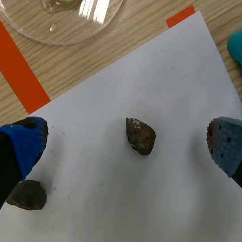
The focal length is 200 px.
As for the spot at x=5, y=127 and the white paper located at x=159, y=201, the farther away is the white paper located at x=159, y=201.
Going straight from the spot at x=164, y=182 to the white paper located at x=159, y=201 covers 1.7 centimeters.
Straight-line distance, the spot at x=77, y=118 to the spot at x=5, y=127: 6.4 centimeters.
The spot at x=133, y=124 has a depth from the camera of 12.9 centimeters.
